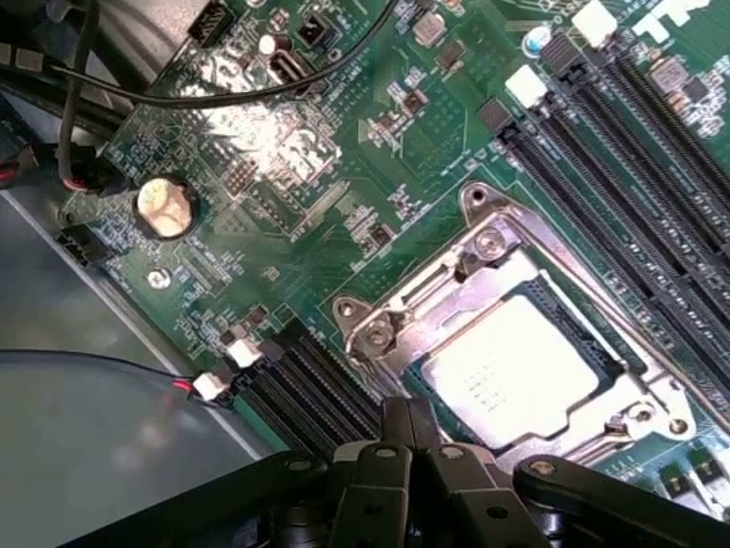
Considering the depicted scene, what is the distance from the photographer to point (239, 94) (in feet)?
0.464

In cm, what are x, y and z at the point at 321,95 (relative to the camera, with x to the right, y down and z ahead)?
(-1.3, -5.4, 16.2)

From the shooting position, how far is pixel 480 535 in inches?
3.14

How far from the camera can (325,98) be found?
0.531 feet

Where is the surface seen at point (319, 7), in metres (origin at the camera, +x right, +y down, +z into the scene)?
(-0.013, -0.078, 0.154)

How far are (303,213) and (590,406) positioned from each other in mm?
109

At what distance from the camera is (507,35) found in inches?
5.71

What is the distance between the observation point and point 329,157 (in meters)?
0.167

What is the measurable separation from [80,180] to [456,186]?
119 millimetres

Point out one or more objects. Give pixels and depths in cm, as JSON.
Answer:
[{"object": "cpu", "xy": [515, 366], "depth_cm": 16.4}, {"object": "coin battery", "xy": [165, 207], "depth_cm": 18.0}]

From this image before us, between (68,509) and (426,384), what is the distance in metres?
0.110

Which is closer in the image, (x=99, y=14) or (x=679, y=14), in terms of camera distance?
(x=679, y=14)

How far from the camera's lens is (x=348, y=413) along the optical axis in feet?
0.624

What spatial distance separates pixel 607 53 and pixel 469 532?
114 mm

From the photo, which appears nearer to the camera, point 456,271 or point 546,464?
point 546,464

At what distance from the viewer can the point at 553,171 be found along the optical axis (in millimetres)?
149

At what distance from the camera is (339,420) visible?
0.189 m

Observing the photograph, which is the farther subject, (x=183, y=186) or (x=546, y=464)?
(x=183, y=186)
